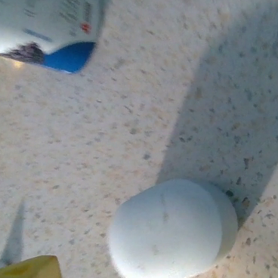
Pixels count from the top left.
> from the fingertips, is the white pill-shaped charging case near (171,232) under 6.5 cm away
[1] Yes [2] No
[1]
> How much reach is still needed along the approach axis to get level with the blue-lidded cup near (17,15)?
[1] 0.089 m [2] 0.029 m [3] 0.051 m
[1]
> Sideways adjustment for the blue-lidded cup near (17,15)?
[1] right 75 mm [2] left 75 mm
[2]
